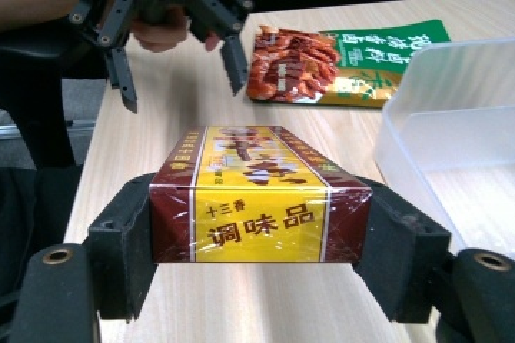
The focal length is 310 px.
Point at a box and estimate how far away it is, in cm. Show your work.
Location: (256, 202)
Edge pixels: (150, 194), (371, 193)
Span in pixels = √((371 − 150)² + (194 − 193)²) = 221 px
True span ≈ 5.8 cm
Depth = focal length × true span ÷ span in pixels = 310 × 5.8 ÷ 221 = 8.1 cm
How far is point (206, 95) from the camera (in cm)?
34.5
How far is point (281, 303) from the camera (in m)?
0.199
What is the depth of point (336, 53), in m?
0.361
